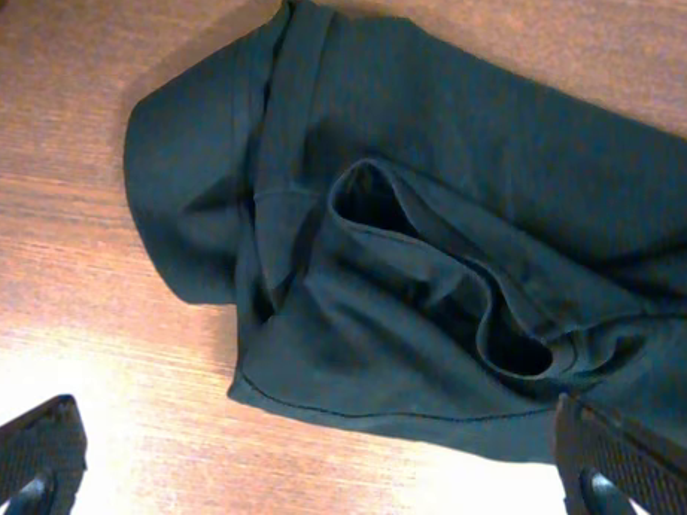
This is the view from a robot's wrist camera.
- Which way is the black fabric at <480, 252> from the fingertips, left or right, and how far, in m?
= 0.078 to the right
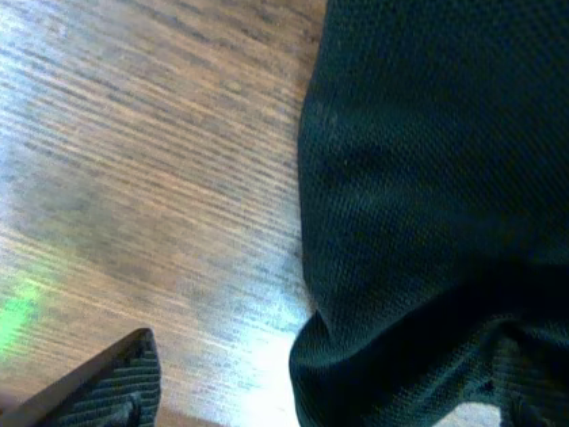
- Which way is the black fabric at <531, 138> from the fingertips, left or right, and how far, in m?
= 0.034 to the right
